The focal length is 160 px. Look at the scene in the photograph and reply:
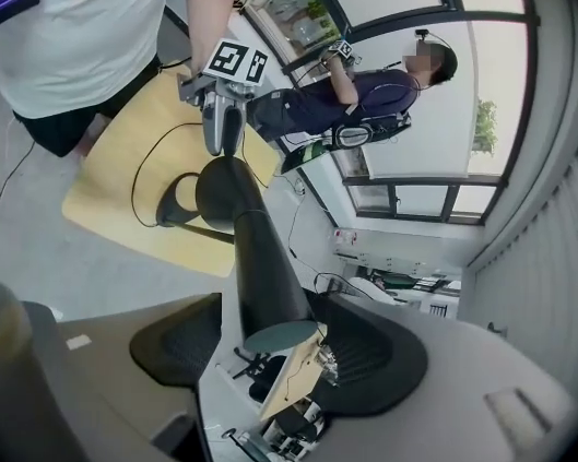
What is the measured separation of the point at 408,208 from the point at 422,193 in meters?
0.41

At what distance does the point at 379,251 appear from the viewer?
8.092 ft

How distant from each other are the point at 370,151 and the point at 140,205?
7.153 feet

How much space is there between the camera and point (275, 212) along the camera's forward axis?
1.88m

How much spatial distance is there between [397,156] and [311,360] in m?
2.34

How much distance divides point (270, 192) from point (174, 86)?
143.9cm

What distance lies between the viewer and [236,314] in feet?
5.24

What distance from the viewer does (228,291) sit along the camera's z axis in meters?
1.50

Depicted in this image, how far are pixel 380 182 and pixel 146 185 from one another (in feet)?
8.03

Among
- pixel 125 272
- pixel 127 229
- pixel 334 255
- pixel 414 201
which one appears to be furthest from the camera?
pixel 334 255

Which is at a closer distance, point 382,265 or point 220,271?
point 220,271

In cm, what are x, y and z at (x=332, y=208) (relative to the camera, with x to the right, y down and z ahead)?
(69.9, -35.9, 258.3)

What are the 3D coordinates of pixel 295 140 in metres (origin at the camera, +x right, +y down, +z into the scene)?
(0.081, -0.945, 1.575)

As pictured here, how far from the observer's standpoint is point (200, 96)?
8.19 inches

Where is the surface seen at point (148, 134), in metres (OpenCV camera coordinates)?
(-0.411, -0.277, 0.335)

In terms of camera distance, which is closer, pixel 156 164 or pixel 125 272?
pixel 156 164

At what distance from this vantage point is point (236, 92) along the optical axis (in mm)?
205

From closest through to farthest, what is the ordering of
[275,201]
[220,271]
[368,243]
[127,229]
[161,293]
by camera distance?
1. [127,229]
2. [220,271]
3. [161,293]
4. [275,201]
5. [368,243]

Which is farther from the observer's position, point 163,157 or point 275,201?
point 275,201

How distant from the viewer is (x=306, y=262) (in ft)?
8.19

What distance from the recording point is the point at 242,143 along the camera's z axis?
587mm

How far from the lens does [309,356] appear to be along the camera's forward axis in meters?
1.33

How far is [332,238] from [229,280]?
6.543 feet
